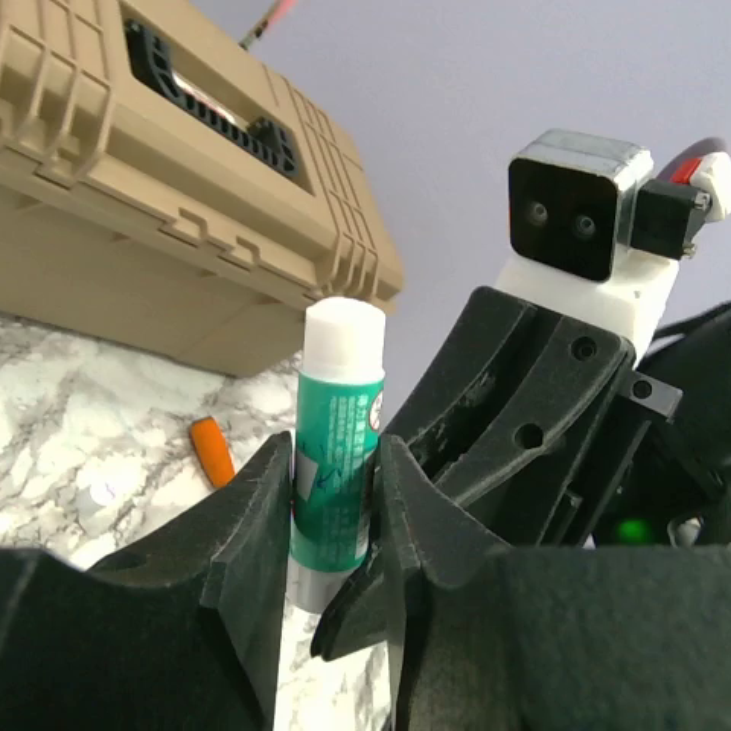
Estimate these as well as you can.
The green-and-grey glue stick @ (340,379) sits 0.025 m from the gripper's fingertips.
